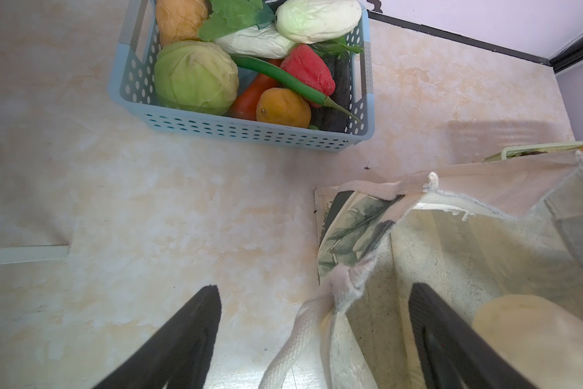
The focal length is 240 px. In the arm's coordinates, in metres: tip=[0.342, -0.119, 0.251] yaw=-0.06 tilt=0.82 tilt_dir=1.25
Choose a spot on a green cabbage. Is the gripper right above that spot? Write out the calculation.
Green cabbage: at (197, 79)
Where the gripper would land: (261, 264)
Offset right in the image ≈ -0.086 m
Offset up in the image ≈ 0.182 m
Image right, in the arm's axes = (cos(yaw), sin(yaw)) = (cos(-0.06), sin(-0.06)) = (0.998, -0.060)
Image up, in the arm's axes = (-sin(yaw), cos(yaw)) = (0.060, 0.998)
Move = offset right × image right + offset up × image up = -0.086 × (0.998, -0.060) + 0.182 × (0.060, 0.998) = (-0.075, 0.187) m
New position = tip + move = (0.342, -0.119) + (-0.075, 0.187) = (0.267, 0.068) m
Length of the move = √((-0.075)² + 0.187²) = 0.201 m
Lined up (within 0.02 m)? 0.201 ≥ 0.02, so no
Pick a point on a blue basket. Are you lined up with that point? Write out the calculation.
Blue basket: at (132, 91)
Where the gripper would land: (261, 264)
Offset right in the image ≈ -0.153 m
Offset up in the image ≈ 0.170 m
Image right, in the arm's axes = (cos(yaw), sin(yaw)) = (cos(-0.06), sin(-0.06)) = (0.998, -0.060)
Image up, in the arm's axes = (-sin(yaw), cos(yaw)) = (0.060, 0.998)
Move = offset right × image right + offset up × image up = -0.153 × (0.998, -0.060) + 0.170 × (0.060, 0.998) = (-0.142, 0.179) m
New position = tip + move = (0.342, -0.119) + (-0.142, 0.179) = (0.200, 0.060) m
Length of the move = √((-0.142)² + 0.179²) = 0.228 m
Lined up (within 0.02 m)? 0.228 ≥ 0.02, so no
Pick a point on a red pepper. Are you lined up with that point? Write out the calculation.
Red pepper: at (303, 64)
Where the gripper would land: (261, 264)
Offset right in the image ≈ 0.034 m
Offset up in the image ≈ 0.233 m
Image right, in the arm's axes = (cos(yaw), sin(yaw)) = (cos(-0.06), sin(-0.06)) = (0.998, -0.060)
Image up, in the arm's axes = (-sin(yaw), cos(yaw)) = (0.060, 0.998)
Move = offset right × image right + offset up × image up = 0.034 × (0.998, -0.060) + 0.233 × (0.060, 0.998) = (0.048, 0.230) m
New position = tip + move = (0.342, -0.119) + (0.048, 0.230) = (0.390, 0.111) m
Length of the move = √(0.048² + 0.230²) = 0.235 m
Lined up (within 0.02 m)? 0.235 ≥ 0.02, so no
